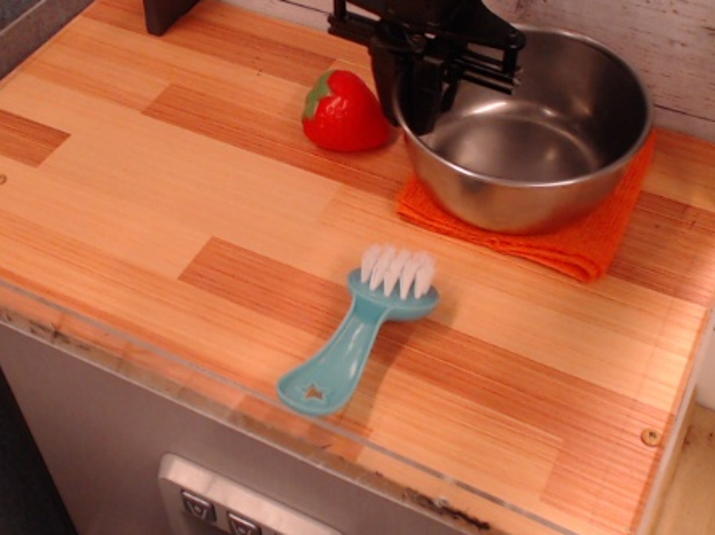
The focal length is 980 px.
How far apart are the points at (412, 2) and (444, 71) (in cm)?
3.6
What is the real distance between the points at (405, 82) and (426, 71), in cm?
3.5
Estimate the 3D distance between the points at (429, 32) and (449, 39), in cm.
1.4
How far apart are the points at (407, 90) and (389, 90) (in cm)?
2.1
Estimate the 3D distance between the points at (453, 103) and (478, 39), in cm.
6.2
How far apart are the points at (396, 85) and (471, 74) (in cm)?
4.3
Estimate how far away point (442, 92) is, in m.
0.466
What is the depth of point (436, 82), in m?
0.464
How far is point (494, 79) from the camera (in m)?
0.457
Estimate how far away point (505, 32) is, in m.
0.445
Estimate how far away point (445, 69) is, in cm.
45.7
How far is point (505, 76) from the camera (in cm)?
45.2
